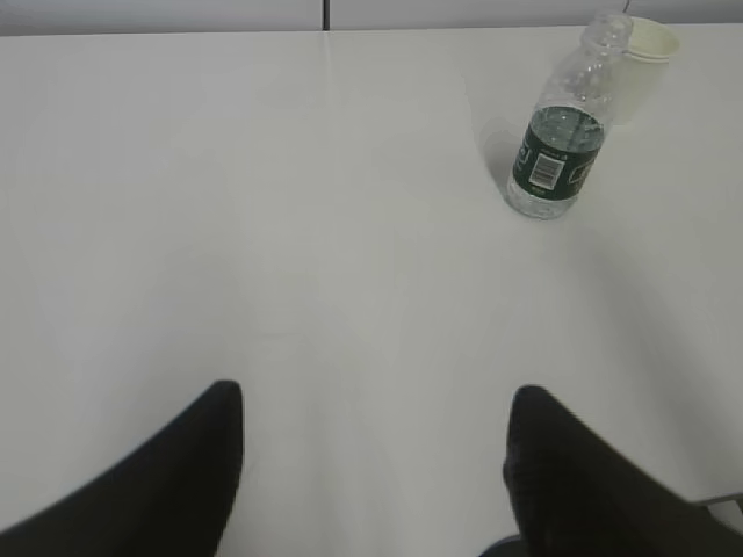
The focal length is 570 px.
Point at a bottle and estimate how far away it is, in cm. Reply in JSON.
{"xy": [574, 110], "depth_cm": 41.3}
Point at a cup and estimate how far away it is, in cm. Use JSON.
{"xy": [654, 43], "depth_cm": 59.6}
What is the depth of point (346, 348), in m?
0.401
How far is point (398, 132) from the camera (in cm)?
56.9
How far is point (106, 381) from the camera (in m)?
0.373
